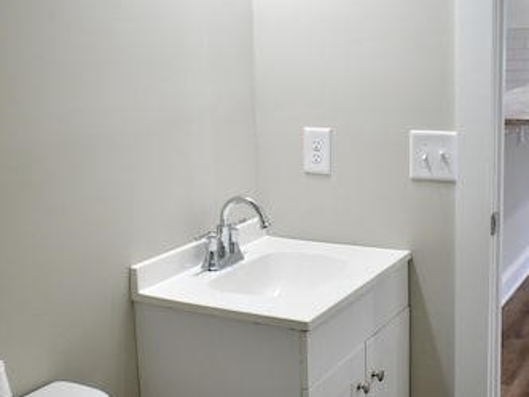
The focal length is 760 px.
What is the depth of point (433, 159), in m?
1.987
